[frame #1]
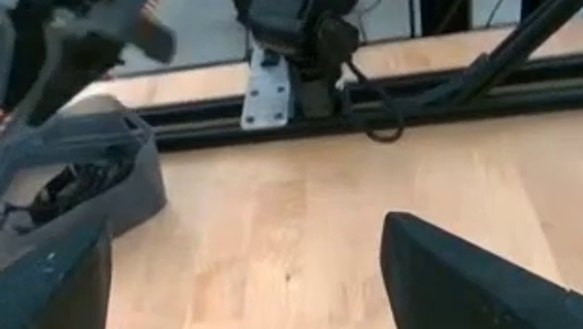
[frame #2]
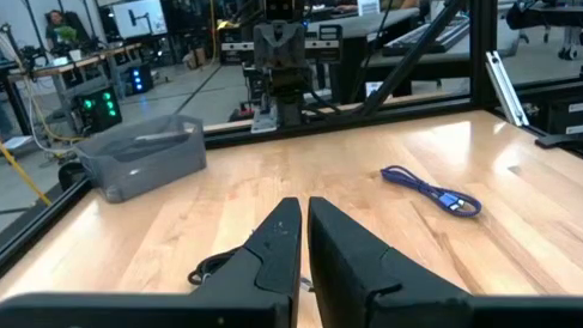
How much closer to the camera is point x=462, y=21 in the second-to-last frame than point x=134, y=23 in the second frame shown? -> 4163 mm.
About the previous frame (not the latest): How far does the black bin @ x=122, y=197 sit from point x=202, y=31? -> 2386 mm.
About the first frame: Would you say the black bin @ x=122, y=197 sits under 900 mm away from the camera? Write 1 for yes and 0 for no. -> 1
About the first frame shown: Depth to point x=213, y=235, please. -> 566 mm.
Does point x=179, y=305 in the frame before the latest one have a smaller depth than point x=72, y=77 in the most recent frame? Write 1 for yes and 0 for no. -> 1
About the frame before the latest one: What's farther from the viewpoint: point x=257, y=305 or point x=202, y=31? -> Point x=202, y=31.
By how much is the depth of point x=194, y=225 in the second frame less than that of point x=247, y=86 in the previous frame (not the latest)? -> 225 mm.
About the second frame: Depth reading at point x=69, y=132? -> 4352 mm.
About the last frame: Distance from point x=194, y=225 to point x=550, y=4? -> 762 mm.
